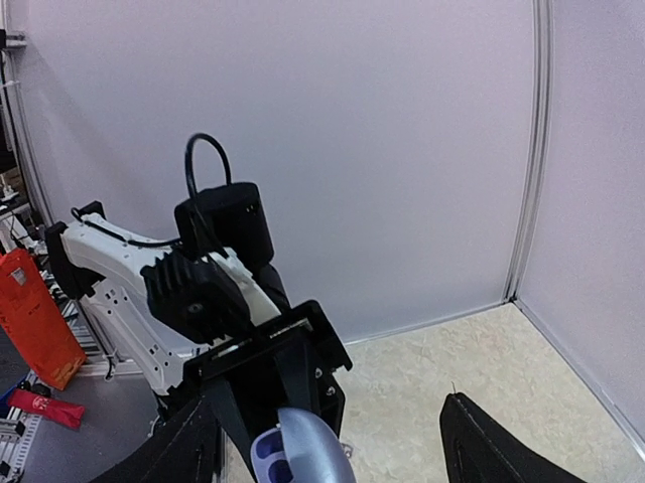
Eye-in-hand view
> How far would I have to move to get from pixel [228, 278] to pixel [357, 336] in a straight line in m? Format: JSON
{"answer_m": 0.662}
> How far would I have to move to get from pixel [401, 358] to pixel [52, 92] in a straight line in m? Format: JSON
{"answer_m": 0.848}
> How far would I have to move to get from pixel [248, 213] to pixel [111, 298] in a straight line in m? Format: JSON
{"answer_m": 0.315}
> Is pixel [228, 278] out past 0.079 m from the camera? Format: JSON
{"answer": true}
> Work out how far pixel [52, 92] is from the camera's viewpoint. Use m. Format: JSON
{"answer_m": 0.433}
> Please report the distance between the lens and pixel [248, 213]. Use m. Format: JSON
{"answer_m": 0.249}
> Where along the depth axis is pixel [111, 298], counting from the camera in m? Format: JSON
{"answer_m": 0.419}
